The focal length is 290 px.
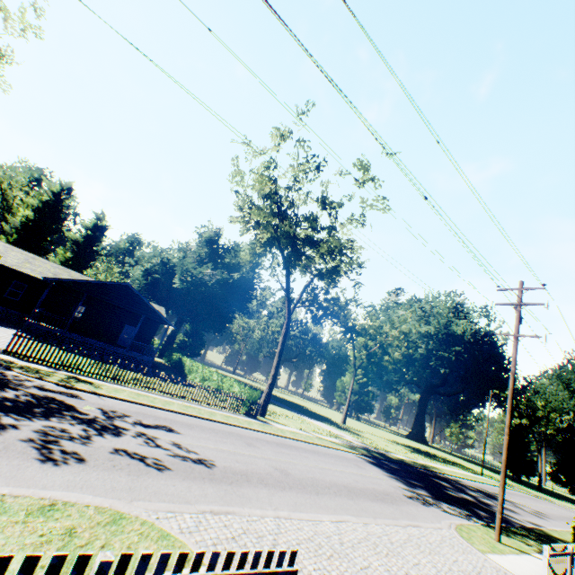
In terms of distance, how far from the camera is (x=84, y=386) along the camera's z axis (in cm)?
1298

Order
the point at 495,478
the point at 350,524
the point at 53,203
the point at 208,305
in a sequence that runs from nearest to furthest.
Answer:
the point at 350,524
the point at 208,305
the point at 495,478
the point at 53,203

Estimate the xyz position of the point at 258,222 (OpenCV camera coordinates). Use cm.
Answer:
(-277, -618, 2727)

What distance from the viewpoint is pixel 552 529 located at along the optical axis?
18750mm

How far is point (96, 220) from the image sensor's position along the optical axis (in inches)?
2539

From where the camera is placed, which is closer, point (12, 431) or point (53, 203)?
point (12, 431)

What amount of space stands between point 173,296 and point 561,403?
225 ft

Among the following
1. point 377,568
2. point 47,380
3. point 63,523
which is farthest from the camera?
point 47,380

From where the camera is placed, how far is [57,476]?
19.3 feet

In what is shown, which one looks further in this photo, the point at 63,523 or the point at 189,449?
the point at 189,449

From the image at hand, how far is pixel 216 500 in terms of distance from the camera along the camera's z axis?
714 centimetres

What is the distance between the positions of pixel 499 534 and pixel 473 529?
0.92 meters

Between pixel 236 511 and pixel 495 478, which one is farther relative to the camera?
pixel 495 478

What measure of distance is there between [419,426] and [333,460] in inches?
2529

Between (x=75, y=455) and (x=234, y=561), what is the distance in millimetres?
4639

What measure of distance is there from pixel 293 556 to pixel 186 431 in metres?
9.64

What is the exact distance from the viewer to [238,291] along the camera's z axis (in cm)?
4269

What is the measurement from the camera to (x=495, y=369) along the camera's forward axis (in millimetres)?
61688

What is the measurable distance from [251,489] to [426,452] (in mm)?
50684

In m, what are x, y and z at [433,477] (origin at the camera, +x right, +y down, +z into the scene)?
(11.93, 15.53, 23.50)

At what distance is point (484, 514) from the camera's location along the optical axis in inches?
654

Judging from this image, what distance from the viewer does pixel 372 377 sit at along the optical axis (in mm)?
74312

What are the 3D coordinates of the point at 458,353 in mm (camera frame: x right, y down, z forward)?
(34733, 13401, 58344)
